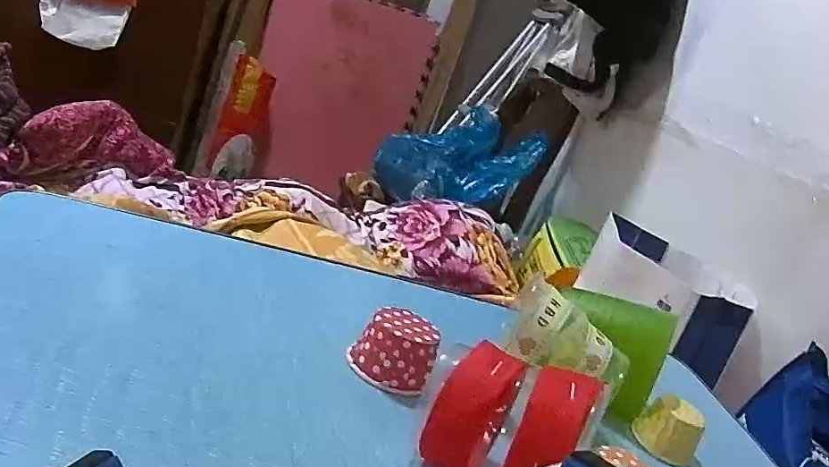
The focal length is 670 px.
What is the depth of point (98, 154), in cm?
117.5
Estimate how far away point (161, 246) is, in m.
0.40
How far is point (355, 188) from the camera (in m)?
1.78
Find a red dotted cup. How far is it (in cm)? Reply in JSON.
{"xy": [394, 345], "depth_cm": 34.0}
